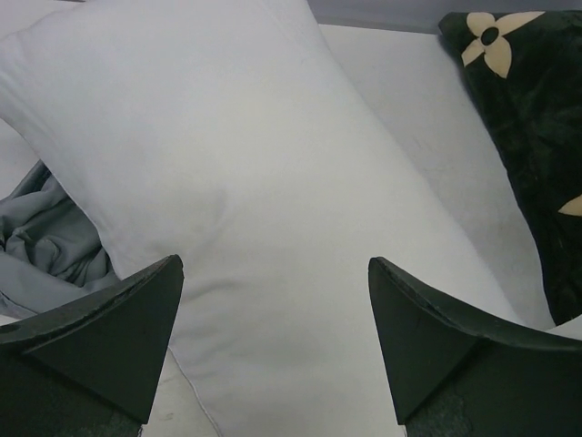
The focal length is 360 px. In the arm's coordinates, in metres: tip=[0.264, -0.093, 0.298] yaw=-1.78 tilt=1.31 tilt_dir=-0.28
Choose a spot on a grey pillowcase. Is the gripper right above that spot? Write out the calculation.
Grey pillowcase: at (48, 248)
Going straight down, the gripper lands at: (239, 310)
Offset right in the image ≈ -0.181 m
Offset up in the image ≈ 0.071 m
Image right, in the arm's axes = (cos(yaw), sin(yaw)) = (cos(-1.78), sin(-1.78)) = (-0.208, -0.978)
Image up, in the arm's axes = (-sin(yaw), cos(yaw)) = (0.978, -0.208)
Move = offset right * image right + offset up * image up = -0.181 * (-0.208, -0.978) + 0.071 * (0.978, -0.208) = (0.107, 0.162) m
Goal = tip + move = (0.264, -0.093) + (0.107, 0.162) = (0.371, 0.069) m
Distance to move = sqrt(0.107^2 + 0.162^2) = 0.194 m
Lined up (within 0.02 m)? 0.194 >= 0.02, so no
